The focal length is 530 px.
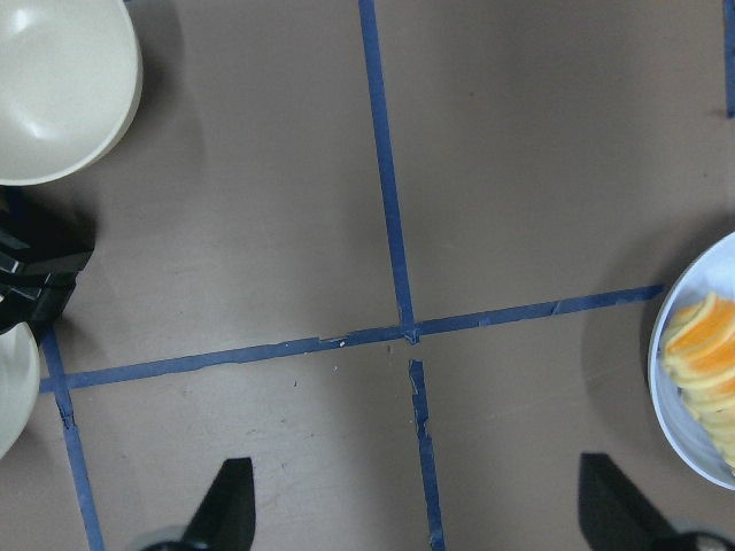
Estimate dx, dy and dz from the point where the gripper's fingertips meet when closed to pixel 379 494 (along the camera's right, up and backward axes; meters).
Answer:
(-0.007, -0.099, -0.219)

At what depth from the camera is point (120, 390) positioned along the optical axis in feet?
1.162

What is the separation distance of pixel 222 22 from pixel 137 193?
120 mm

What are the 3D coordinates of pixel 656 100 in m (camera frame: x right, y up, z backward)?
(0.192, 0.118, -0.358)

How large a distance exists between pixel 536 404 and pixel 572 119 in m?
0.199

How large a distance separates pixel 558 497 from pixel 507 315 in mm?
145

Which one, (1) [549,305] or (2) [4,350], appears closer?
(2) [4,350]

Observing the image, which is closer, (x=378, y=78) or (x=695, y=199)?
(x=378, y=78)

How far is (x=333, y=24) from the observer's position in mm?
335

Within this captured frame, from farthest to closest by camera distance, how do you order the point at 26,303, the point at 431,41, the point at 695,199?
the point at 695,199 > the point at 431,41 > the point at 26,303

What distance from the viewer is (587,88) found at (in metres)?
0.353

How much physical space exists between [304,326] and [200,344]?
7.0 centimetres

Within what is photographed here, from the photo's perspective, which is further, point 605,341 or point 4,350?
point 605,341

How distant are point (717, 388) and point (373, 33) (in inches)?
13.01

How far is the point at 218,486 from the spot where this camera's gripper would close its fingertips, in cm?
5.9

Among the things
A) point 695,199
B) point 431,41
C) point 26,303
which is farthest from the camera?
point 695,199

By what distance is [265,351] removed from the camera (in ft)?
1.175

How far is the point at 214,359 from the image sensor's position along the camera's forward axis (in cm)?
35.6

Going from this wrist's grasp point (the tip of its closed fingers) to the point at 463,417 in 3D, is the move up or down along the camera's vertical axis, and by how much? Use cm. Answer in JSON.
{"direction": "down", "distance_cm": 4.3}

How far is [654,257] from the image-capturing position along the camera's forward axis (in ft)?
1.223

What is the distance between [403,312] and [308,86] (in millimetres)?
161

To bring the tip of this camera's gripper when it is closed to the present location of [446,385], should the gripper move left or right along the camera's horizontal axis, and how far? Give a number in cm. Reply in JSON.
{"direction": "right", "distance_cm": 4.0}

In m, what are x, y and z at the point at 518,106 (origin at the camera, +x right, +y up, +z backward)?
(0.096, 0.111, -0.351)

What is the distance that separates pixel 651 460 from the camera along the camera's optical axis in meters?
0.394

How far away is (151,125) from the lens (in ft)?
1.097

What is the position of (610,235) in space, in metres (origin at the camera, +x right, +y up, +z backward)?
(0.165, 0.027, -0.368)

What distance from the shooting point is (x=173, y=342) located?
0.353 m
